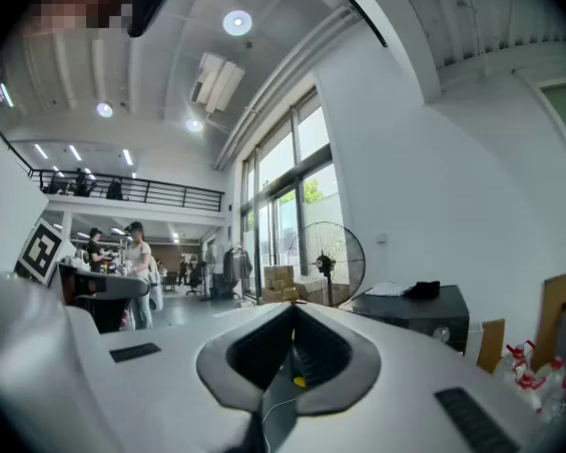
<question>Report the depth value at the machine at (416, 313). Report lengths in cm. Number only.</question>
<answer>43.3</answer>
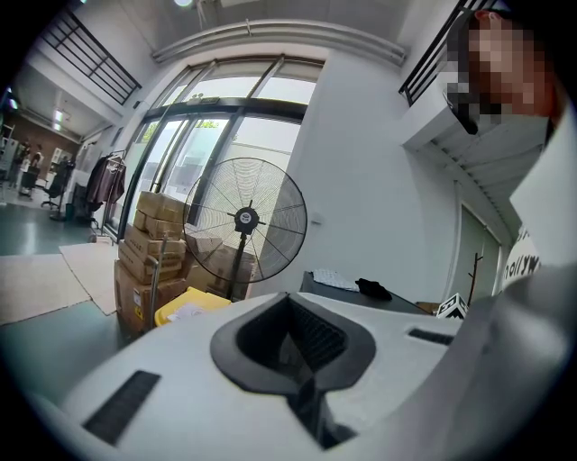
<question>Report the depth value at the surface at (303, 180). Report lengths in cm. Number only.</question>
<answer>117.6</answer>
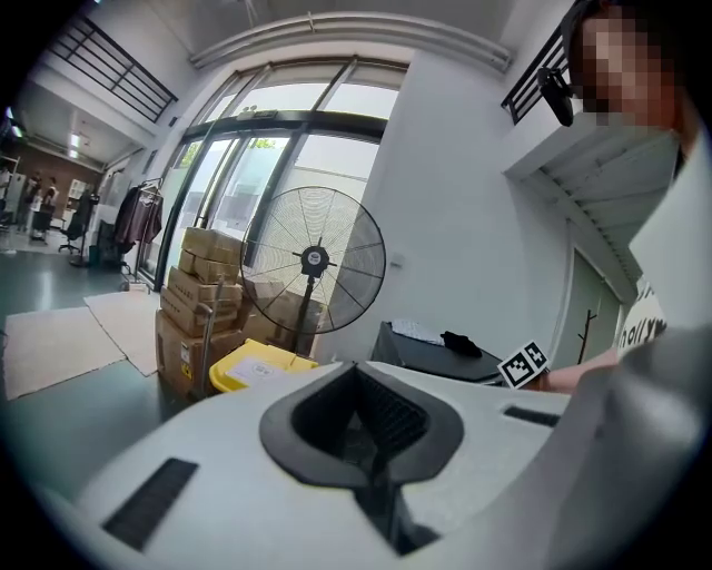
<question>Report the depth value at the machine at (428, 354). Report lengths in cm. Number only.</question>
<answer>52.5</answer>
